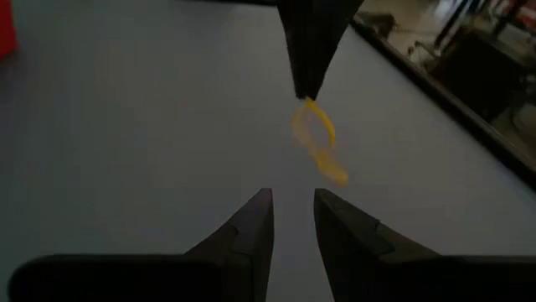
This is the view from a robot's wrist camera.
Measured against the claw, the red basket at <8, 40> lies left.
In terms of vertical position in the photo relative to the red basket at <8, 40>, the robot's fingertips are further down.
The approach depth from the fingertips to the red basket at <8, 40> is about 230 millimeters.
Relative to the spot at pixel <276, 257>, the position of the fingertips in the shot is higher.
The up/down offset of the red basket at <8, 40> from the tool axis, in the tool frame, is 67 millimeters up.
